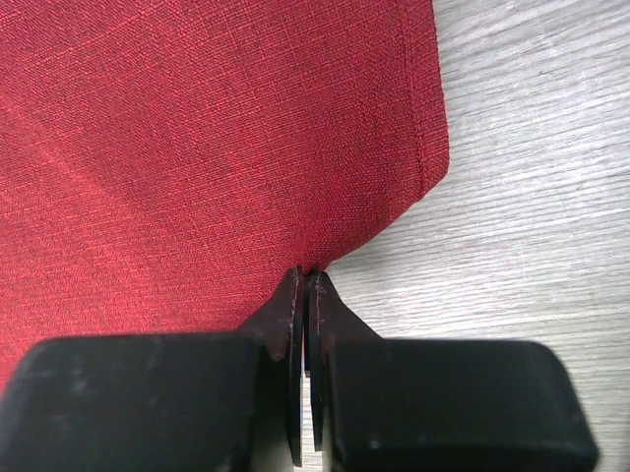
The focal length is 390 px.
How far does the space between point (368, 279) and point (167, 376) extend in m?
0.129

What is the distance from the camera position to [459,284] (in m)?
0.148

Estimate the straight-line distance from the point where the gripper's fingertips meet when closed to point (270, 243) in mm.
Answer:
25

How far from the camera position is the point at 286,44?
124 millimetres

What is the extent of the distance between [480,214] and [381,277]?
0.146 feet

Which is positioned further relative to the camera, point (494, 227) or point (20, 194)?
point (20, 194)

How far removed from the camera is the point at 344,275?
0.158m

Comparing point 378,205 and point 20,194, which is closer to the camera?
point 378,205

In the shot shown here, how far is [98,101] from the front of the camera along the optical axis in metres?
0.148

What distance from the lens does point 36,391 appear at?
0.031 m

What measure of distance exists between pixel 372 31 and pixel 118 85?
95 mm

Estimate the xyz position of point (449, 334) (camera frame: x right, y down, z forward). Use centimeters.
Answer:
(5.5, 4.1, 15.9)

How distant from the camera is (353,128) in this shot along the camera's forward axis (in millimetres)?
132

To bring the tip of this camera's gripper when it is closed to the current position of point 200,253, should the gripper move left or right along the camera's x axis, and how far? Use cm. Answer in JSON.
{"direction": "left", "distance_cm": 4.9}

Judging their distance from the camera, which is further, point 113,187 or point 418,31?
point 113,187

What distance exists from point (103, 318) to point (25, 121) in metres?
0.103

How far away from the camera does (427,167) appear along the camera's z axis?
5.17 inches

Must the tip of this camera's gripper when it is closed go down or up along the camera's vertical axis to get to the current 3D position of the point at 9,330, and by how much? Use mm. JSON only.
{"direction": "down", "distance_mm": 39}

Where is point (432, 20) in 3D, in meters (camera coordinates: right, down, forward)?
(0.034, -0.063, 0.111)

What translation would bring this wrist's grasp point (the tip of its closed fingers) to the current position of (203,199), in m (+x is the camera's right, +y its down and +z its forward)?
(-0.044, -0.033, 0.009)

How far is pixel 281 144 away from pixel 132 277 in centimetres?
10.5

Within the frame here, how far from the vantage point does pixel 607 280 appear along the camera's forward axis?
0.134m

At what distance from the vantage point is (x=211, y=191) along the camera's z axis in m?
0.156

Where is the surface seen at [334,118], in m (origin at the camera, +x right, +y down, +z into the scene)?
(0.006, -0.040, 0.132)

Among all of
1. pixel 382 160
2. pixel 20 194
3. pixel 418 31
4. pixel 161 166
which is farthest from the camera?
pixel 20 194

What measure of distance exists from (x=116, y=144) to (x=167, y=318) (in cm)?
8.8

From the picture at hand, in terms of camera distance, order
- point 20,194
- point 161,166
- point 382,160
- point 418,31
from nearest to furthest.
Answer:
point 418,31, point 382,160, point 161,166, point 20,194
